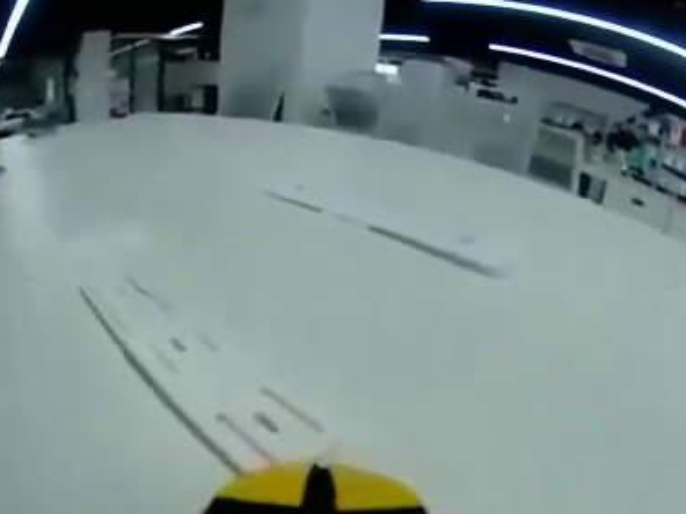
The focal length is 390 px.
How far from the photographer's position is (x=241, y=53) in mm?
2839

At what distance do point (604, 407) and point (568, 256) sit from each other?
0.249 metres

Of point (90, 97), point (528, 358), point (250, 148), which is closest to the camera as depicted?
point (528, 358)

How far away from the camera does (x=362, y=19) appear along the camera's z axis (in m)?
2.840

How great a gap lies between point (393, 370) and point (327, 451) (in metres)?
0.057

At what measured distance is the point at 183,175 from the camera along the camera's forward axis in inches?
18.40

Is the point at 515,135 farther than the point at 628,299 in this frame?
Yes

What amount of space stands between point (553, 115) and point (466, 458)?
5.969m

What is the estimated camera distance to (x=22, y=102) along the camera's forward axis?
3814 millimetres

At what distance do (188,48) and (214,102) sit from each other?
2157 millimetres

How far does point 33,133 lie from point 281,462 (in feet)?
4.774

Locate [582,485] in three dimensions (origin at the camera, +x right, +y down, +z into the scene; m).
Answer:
(0.100, 0.090, 0.113)

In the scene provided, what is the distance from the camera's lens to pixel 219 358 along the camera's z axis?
16.4cm

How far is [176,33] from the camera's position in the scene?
4476mm

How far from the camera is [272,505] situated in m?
0.077

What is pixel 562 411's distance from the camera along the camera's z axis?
0.505ft

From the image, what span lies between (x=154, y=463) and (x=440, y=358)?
5.55 inches

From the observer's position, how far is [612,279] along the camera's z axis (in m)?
0.326

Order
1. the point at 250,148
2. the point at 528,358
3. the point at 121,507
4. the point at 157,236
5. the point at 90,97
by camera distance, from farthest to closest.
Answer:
the point at 90,97
the point at 250,148
the point at 157,236
the point at 528,358
the point at 121,507

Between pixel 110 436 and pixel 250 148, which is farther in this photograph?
pixel 250 148

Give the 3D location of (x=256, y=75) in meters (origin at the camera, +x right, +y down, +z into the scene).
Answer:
(-0.676, -1.491, 2.824)

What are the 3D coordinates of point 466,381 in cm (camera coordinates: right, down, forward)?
(6.0, 5.9, 17.0)

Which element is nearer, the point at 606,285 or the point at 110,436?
the point at 110,436
